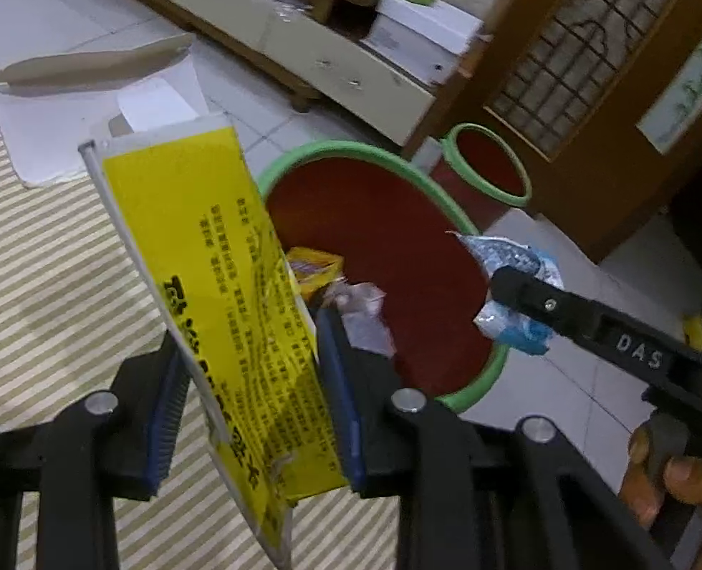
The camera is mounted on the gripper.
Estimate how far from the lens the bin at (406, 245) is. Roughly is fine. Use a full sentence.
In camera coordinates, the bin at (406, 245) has a depth of 18 inches.
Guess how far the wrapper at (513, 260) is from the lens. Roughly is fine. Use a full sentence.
Judging by eye, the wrapper at (513, 260) is 9 inches from the camera.
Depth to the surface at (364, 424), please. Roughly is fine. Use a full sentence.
Along the camera's viewing axis, the surface at (364, 424) is 3 inches out.
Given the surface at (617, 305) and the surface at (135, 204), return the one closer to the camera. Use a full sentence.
Of the surface at (617, 305) and the surface at (135, 204), the camera is closer to the surface at (135, 204).
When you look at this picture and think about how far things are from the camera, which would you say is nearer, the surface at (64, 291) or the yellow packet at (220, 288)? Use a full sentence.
Comparing how far the surface at (64, 291) and the yellow packet at (220, 288) are from the camera, the nearer is the yellow packet at (220, 288).
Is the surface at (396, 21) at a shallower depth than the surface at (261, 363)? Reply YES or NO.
NO.
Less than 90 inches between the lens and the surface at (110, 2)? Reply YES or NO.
YES.
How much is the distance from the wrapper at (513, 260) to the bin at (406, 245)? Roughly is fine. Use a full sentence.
The real-world distance between the wrapper at (513, 260) and the bin at (406, 245) is approximately 10 inches.
